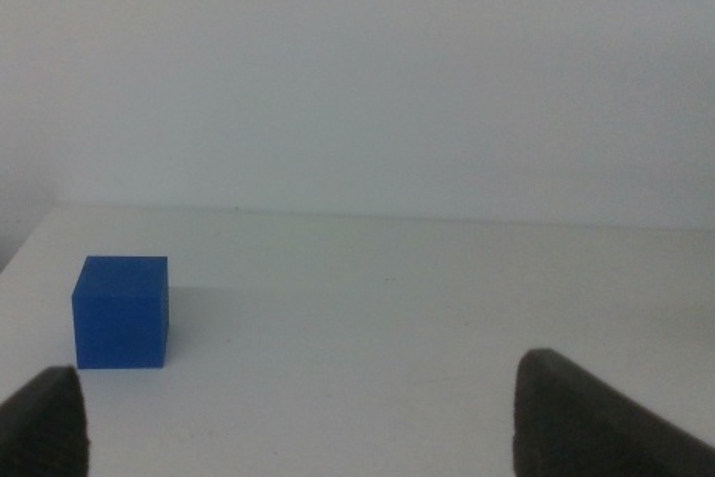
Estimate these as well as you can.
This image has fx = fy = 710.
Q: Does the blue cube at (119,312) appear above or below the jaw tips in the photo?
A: above
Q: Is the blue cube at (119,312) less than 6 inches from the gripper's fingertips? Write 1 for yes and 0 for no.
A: 0
